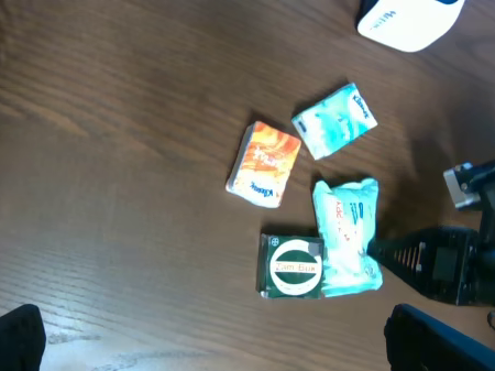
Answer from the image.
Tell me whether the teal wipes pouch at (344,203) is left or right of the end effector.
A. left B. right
B. right
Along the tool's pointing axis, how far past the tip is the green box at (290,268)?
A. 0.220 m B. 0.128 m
A. 0.220 m
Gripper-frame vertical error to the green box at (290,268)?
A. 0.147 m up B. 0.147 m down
B. 0.147 m down
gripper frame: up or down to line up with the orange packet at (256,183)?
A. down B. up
A. down
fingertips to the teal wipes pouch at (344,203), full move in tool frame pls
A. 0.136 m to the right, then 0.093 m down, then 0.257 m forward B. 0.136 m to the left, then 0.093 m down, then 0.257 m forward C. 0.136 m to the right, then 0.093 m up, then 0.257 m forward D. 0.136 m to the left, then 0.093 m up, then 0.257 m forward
A. 0.136 m to the right, then 0.093 m down, then 0.257 m forward
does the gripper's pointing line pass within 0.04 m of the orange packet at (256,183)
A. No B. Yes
A. No
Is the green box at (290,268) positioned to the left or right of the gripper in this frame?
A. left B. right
B. right
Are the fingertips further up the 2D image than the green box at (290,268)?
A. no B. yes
A. no
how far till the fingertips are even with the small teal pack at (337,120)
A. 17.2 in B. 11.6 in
B. 11.6 in
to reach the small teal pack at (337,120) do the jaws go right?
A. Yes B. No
A. Yes
